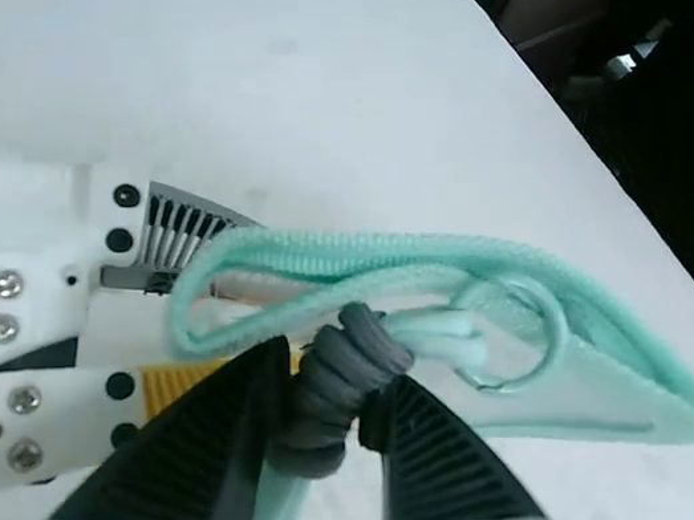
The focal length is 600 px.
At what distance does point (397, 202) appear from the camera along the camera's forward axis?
16.38 inches

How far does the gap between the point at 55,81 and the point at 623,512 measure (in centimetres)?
43.6

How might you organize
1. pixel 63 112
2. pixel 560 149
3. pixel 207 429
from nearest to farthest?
pixel 207 429
pixel 63 112
pixel 560 149

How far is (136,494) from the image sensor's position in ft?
0.291

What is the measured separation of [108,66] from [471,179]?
0.261 m

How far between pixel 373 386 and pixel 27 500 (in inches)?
8.53

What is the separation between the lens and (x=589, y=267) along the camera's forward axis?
0.449 meters

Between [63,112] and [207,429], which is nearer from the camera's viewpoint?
[207,429]

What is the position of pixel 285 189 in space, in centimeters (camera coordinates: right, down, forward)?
(-4.0, -4.6, 38.7)

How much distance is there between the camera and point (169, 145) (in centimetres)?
37.0

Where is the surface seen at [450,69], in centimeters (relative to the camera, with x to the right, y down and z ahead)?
(8.3, -15.4, 48.8)

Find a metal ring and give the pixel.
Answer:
(502,334)

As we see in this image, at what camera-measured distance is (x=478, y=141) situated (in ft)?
1.533

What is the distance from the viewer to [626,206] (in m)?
0.490

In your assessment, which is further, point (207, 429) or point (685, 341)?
point (685, 341)

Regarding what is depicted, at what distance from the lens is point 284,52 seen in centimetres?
43.4

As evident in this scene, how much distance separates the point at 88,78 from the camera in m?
0.369

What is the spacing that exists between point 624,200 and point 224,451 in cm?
47.0
